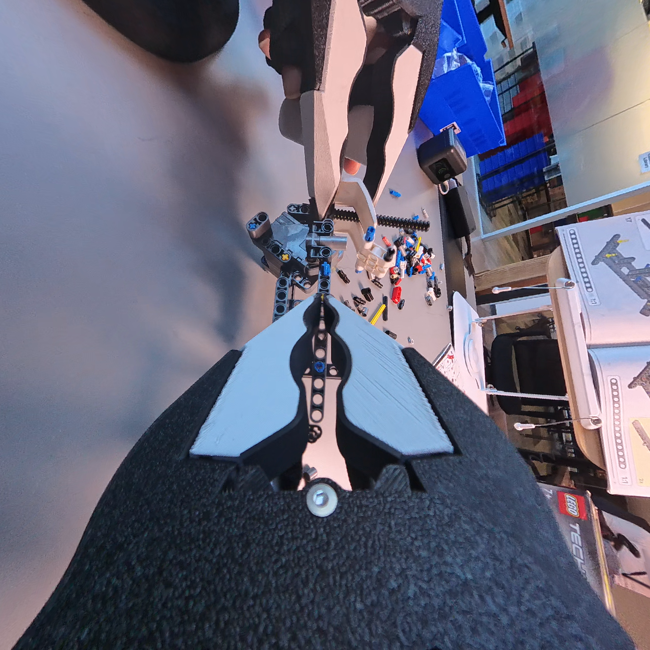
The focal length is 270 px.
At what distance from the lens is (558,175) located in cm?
365.1

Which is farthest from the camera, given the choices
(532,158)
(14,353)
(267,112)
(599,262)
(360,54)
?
(532,158)

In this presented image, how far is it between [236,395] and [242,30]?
0.310 meters

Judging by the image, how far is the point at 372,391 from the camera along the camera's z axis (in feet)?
0.262

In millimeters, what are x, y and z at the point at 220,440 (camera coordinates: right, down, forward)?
(-25, 28, 66)

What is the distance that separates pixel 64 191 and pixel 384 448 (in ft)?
0.595

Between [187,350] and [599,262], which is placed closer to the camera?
[187,350]

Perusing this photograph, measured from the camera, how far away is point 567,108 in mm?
3415

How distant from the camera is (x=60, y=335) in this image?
124mm

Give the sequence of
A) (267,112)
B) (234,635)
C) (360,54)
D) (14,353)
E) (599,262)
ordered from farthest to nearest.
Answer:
(599,262) > (267,112) > (360,54) > (14,353) > (234,635)

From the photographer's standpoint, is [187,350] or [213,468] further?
[187,350]

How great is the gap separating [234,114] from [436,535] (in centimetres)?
27.3

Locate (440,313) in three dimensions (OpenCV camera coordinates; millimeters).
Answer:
(195, -19, 461)

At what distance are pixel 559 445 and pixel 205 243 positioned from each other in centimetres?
500.2

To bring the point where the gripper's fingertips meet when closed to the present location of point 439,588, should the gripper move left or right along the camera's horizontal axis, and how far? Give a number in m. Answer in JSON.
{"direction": "right", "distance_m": 0.017}

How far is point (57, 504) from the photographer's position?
4.55 inches

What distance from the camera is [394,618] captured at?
0.039 m

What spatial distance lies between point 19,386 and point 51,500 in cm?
5.0

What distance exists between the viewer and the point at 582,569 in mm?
359

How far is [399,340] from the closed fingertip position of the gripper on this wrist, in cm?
22.1

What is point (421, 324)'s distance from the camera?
1.320 feet

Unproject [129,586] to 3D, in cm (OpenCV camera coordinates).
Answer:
(-3.0, 4.0, 4.1)

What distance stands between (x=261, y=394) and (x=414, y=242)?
38.6 cm

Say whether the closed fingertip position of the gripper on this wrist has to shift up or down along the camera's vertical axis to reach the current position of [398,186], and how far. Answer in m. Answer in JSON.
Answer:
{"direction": "up", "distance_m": 0.195}

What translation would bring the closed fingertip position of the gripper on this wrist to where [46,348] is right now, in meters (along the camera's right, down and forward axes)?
(-0.122, 0.025, -0.033)

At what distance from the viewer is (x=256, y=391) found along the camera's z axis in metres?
0.080
